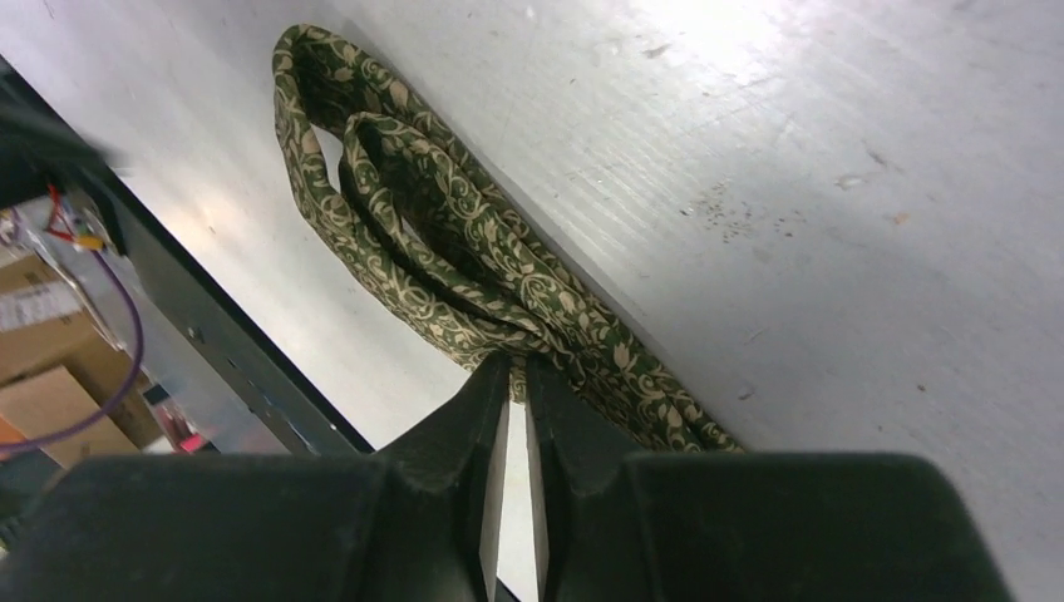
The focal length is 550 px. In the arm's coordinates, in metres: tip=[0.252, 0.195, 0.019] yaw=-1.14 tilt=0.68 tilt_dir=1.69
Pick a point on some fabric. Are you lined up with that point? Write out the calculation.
Fabric: at (423, 228)
Where the gripper would land if lowered straight down: (516, 367)
Error right in the picture: about -0.031 m
Error up in the picture: about 0.032 m
Picture right, in the arm's axes = (cos(yaw), sin(yaw)) = (cos(-1.14), sin(-1.14)) = (0.418, -0.909)
Picture up, in the arm's axes = (-sin(yaw), cos(yaw)) = (0.909, 0.418)
Move = error right * picture right + error up * picture up = -0.031 * (0.418, -0.909) + 0.032 * (0.909, 0.418) = (0.016, 0.042) m
New position = tip + move = (0.252, 0.195) + (0.016, 0.042) = (0.268, 0.237) m
Distance to move = sqrt(0.016^2 + 0.042^2) = 0.045 m
Lined up (within 0.02 m)? 0.045 >= 0.02, so no
